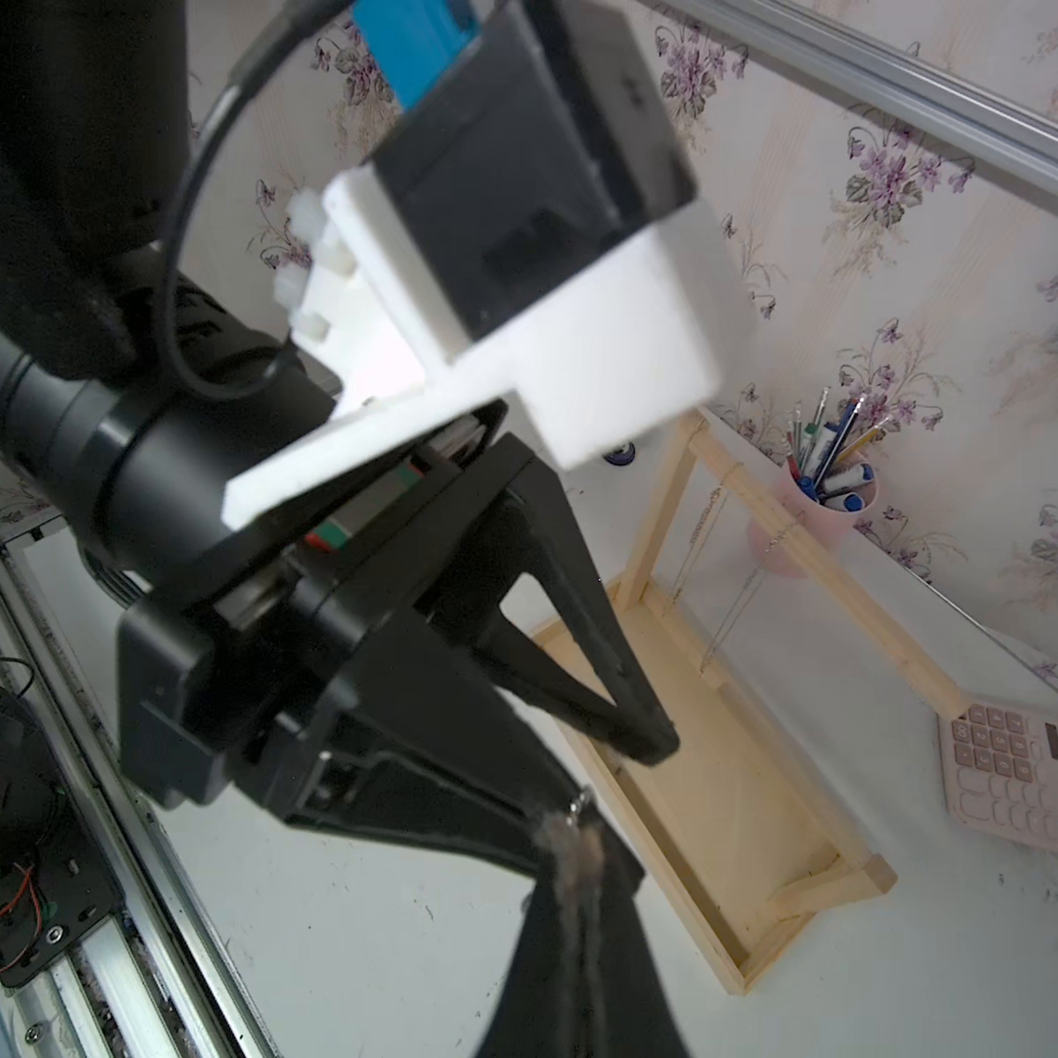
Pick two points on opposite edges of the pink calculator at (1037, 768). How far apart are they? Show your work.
Actual size ≈ 11.8 cm
Edge pixels: (1020, 841), (1049, 718)
Apparent size = √((1049 − 1020)² + (841 − 718)²) = 126 px
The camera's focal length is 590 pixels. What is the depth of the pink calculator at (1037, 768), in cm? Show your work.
Distance from the camera = focal length × actual size ÷ apparent size = 590 × 11.8 ÷ 126 = 55.3 cm
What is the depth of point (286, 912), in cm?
43.7
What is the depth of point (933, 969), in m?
0.471
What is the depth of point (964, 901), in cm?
50.1
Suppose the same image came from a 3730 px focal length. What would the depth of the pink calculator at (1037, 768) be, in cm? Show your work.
Distance from the camera = focal length × actual size ÷ apparent size = 3730 × 11.8 ÷ 126 = 349.3 cm
